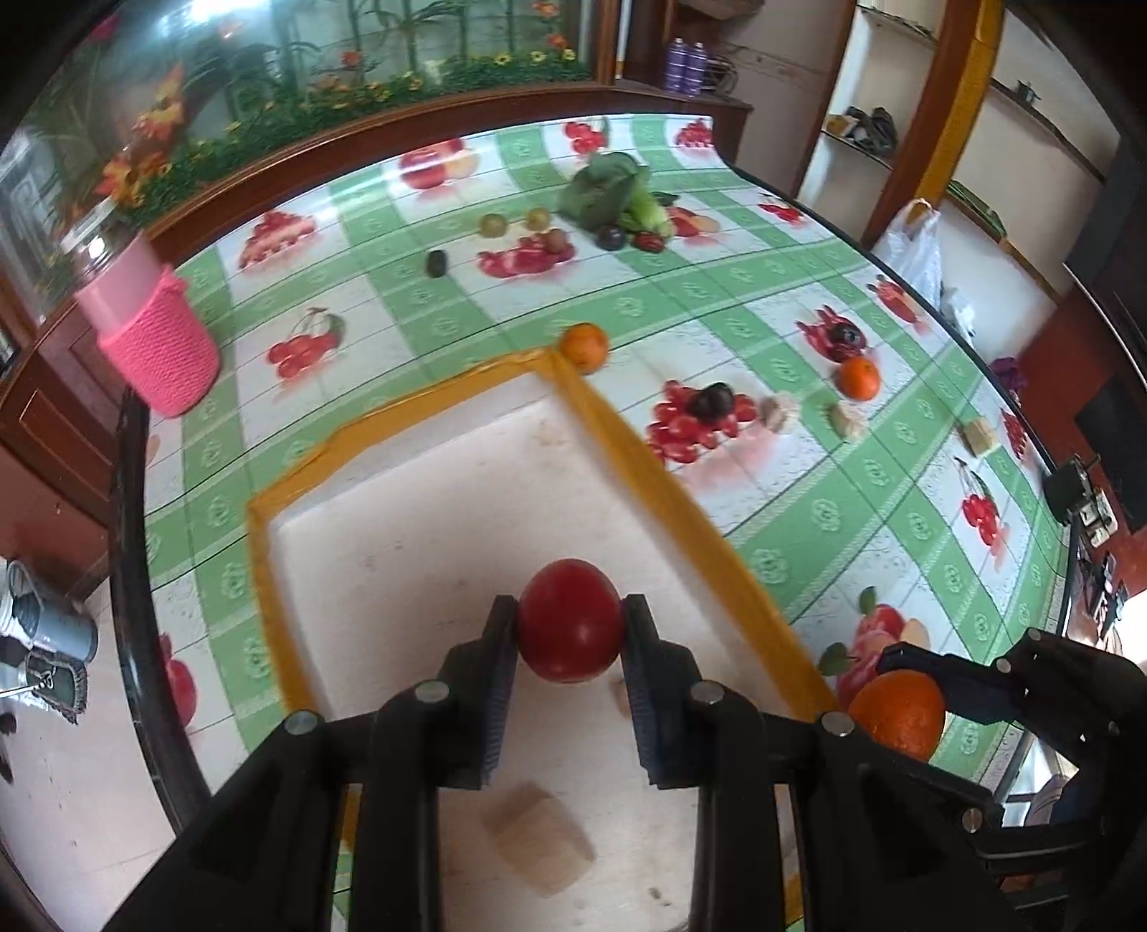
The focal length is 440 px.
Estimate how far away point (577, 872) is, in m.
0.124
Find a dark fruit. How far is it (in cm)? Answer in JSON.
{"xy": [611, 237], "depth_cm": 33.8}
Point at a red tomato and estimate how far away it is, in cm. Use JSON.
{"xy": [571, 629], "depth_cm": 10.1}
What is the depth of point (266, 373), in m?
0.267
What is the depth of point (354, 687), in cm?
17.6
